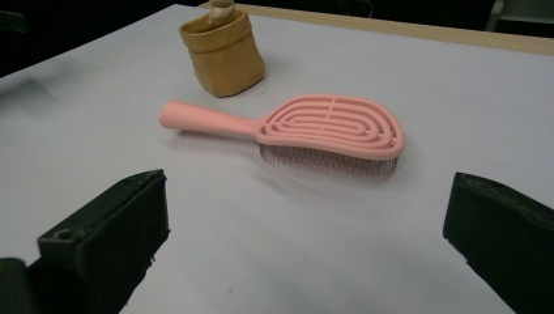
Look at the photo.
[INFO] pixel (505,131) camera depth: 22.5 centimeters.
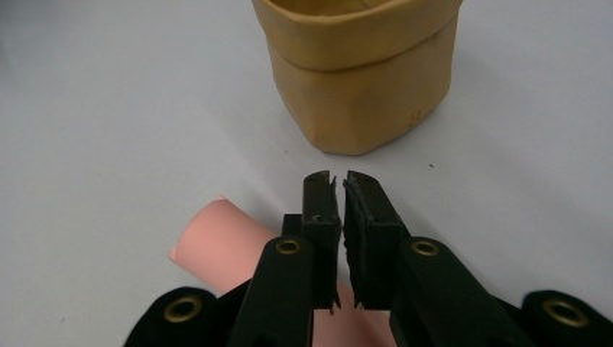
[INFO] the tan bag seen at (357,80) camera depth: 11.1 centimeters.
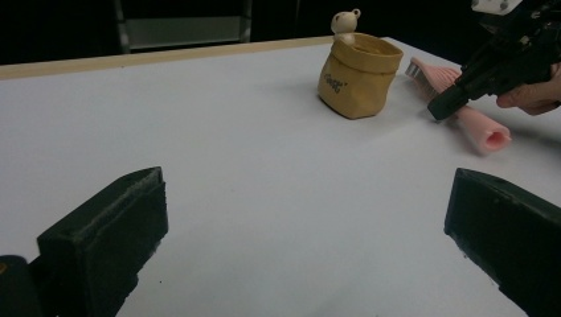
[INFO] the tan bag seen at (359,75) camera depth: 30.4 centimeters.
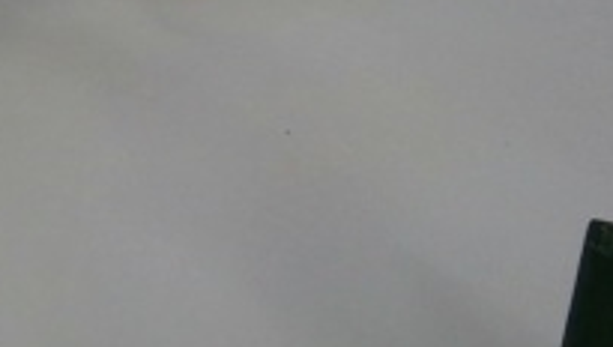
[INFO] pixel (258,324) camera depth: 17.5 centimeters.
